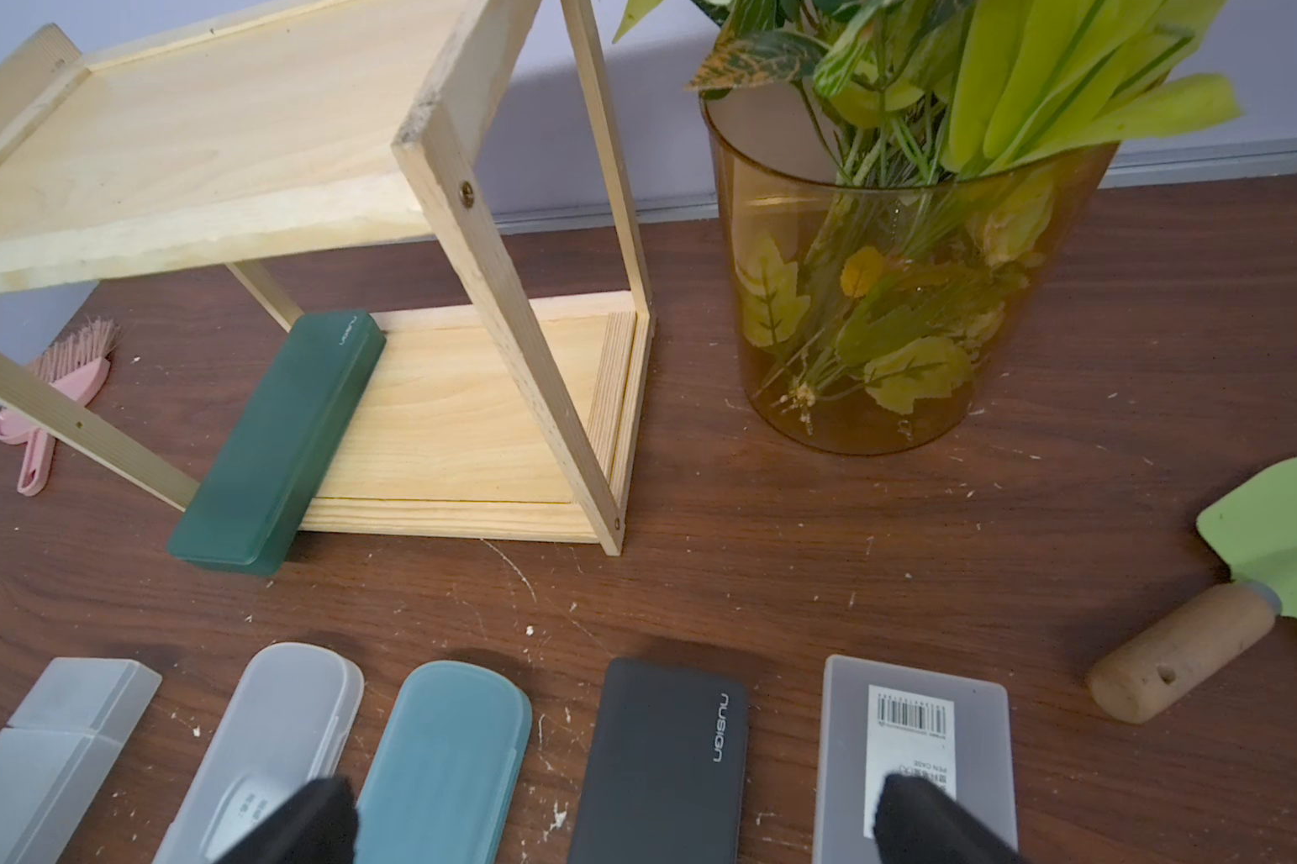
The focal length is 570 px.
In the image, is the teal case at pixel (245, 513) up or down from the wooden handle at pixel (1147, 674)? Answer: Up.
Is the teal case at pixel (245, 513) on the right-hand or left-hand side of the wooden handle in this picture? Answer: Left.
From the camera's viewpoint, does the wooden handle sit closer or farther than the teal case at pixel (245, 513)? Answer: Closer.
